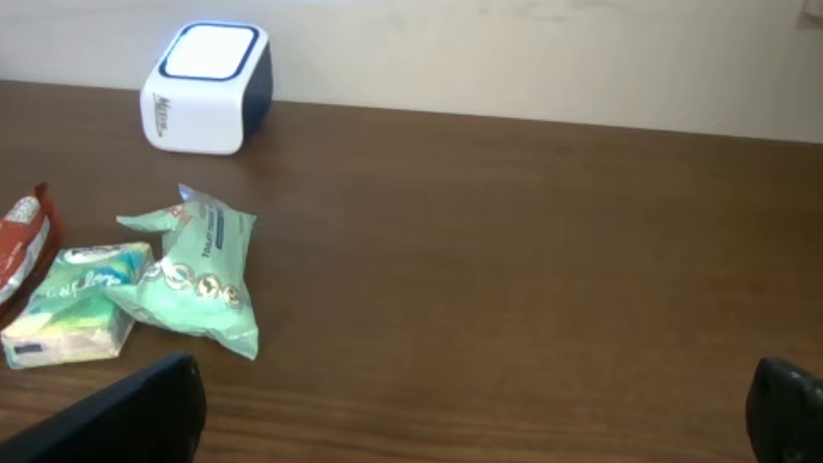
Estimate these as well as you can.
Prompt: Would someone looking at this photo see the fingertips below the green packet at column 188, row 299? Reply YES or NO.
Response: YES.

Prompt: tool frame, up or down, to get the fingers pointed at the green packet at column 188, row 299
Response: The gripper should go down.

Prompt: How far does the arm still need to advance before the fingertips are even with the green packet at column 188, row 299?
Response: Roughly 17.0 centimeters ahead of the tips.

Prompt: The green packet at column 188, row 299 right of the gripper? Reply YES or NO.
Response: NO

